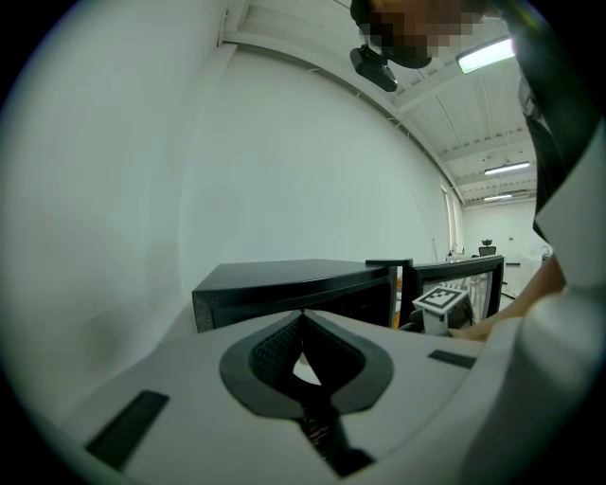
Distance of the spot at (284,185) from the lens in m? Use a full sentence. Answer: From the viewpoint of this photo, the spot at (284,185) is 0.690m away.
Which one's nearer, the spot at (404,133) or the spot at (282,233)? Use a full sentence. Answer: Looking at the spot at (404,133) and the spot at (282,233), what sits nearer the lens is the spot at (282,233).
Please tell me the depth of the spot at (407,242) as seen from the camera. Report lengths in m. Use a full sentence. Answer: The picture puts the spot at (407,242) at a depth of 1.259m.
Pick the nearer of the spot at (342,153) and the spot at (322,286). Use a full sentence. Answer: Depth-wise, of the spot at (342,153) and the spot at (322,286), the nearer is the spot at (322,286).
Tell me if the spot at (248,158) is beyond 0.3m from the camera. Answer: yes
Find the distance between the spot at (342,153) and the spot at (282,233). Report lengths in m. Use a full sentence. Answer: The straight-line distance between the spot at (342,153) and the spot at (282,233) is 0.732m.
